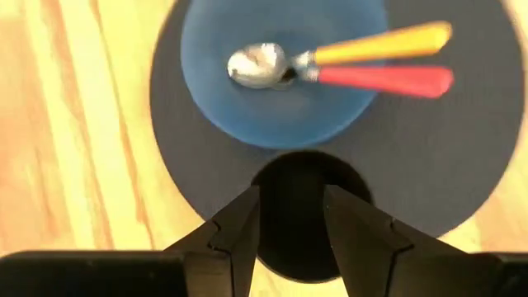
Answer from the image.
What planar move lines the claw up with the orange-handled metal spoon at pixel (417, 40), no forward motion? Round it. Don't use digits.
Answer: right by four inches and up by two inches
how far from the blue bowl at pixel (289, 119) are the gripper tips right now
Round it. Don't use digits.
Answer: six inches
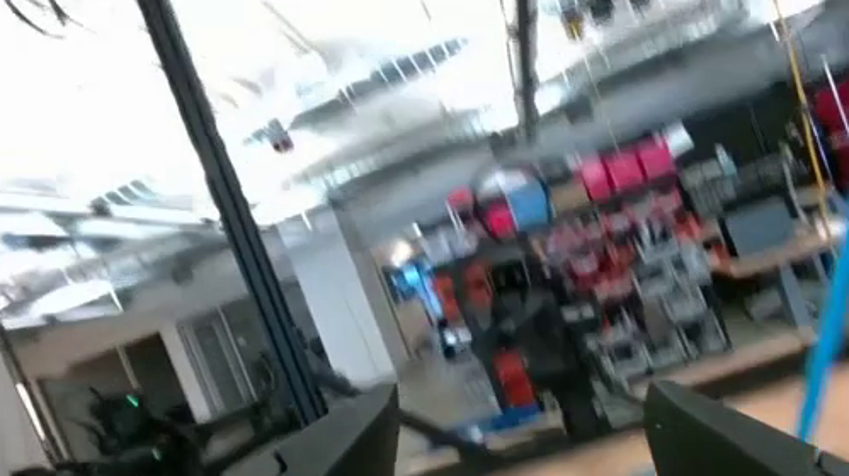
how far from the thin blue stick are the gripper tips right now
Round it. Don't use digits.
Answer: seven inches
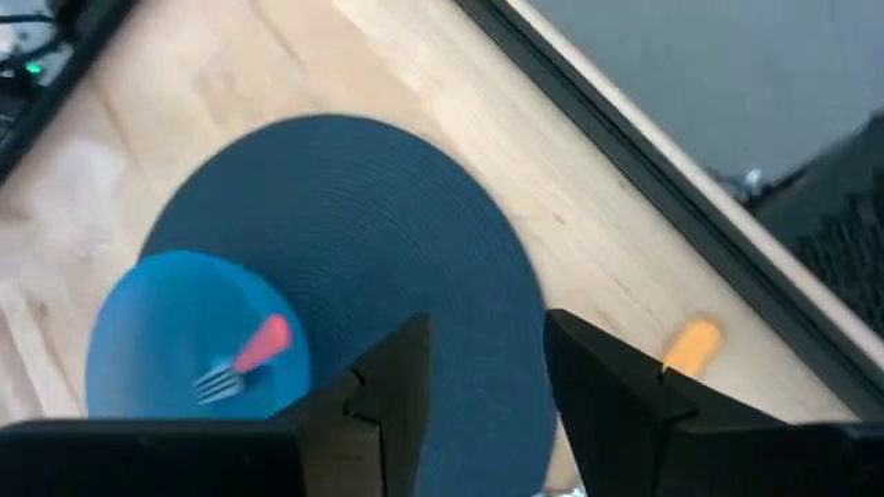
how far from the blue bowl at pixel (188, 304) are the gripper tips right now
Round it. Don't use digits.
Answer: twelve inches
